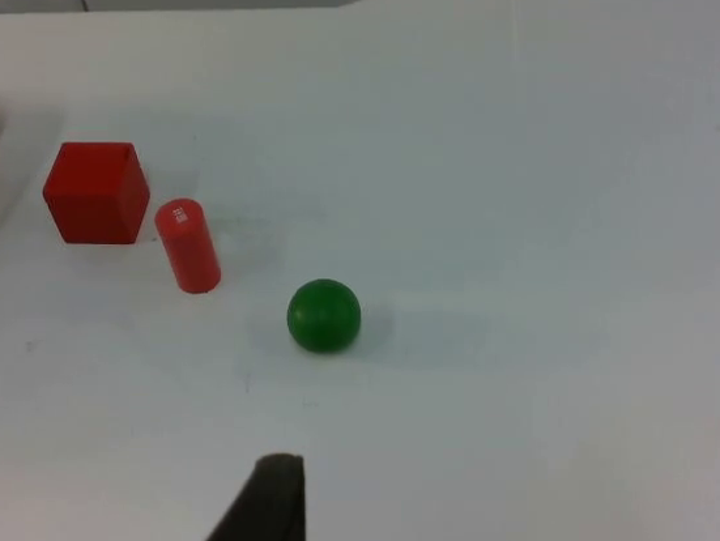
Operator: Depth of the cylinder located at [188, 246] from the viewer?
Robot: 0.475 meters
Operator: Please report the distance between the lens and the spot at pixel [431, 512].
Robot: 0.405 meters
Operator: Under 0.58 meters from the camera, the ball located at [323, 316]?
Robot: yes
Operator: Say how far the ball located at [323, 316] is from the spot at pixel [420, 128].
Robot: 0.217 meters
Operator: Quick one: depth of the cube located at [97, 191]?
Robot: 0.502 meters
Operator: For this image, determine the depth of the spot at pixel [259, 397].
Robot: 0.455 meters
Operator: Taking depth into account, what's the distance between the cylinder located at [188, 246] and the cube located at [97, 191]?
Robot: 0.077 meters
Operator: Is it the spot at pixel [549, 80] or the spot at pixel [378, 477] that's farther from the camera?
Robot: the spot at pixel [549, 80]
